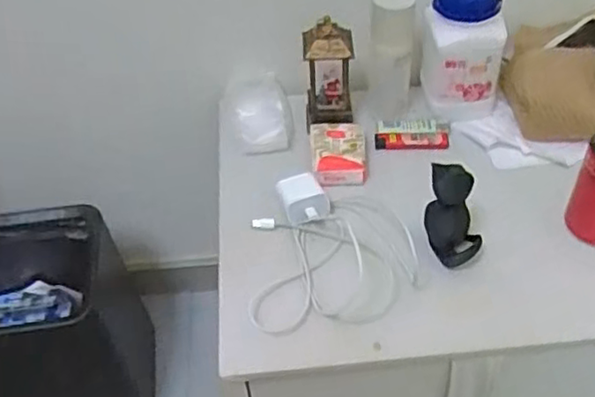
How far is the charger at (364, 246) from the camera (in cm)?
61.8
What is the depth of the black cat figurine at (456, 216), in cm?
59.9
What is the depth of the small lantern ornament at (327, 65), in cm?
71.7
